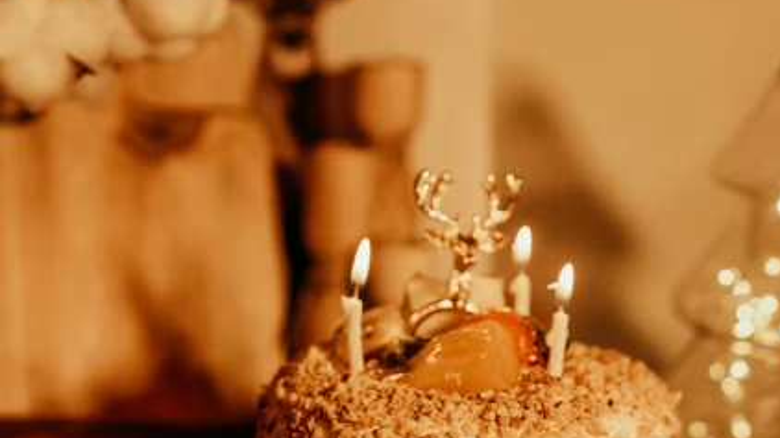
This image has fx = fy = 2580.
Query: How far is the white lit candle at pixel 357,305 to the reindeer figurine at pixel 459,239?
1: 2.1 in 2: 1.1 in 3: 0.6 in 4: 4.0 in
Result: 1: 2.1 in
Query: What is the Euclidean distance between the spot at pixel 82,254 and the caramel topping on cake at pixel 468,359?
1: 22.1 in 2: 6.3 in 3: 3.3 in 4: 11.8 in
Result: 4: 11.8 in
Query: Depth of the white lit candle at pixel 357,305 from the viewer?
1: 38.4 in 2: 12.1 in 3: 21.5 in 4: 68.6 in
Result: 1: 38.4 in
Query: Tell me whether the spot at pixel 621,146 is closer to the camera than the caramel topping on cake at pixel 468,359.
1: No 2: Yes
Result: 1: No
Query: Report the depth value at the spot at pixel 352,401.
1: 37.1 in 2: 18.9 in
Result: 1: 37.1 in
